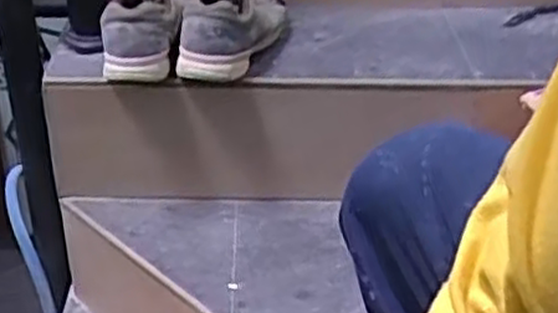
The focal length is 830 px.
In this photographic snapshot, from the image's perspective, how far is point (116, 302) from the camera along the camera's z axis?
1.243 metres

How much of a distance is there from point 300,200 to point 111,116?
29.9 cm

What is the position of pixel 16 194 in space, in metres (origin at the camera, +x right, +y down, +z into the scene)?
(-0.415, 0.060, 1.295)

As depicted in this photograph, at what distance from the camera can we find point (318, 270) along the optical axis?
1.101 metres

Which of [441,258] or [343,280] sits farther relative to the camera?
[343,280]

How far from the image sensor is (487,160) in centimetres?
53.4

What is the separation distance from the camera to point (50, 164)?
1.267 metres

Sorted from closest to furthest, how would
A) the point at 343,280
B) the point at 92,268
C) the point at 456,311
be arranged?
the point at 456,311
the point at 343,280
the point at 92,268

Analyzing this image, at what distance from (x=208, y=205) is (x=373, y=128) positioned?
10.33 inches

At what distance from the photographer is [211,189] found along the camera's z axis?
3.925ft

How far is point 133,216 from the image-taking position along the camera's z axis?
1.182 m

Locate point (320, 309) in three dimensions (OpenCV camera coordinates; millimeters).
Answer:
(51, 192, 1044)

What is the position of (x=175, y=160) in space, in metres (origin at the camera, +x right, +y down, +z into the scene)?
(-0.144, 0.006, 1.154)

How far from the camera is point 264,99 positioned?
3.715 feet

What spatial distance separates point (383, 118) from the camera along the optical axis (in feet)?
3.847

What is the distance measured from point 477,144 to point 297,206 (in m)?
0.677

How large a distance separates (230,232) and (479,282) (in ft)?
2.525

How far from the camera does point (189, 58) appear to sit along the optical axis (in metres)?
1.090

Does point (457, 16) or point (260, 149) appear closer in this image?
point (260, 149)

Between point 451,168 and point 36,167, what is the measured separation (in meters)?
0.932

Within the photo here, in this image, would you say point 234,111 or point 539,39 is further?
point 539,39

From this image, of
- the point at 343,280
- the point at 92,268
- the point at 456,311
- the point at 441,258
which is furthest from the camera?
the point at 92,268

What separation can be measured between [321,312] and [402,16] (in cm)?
52.4
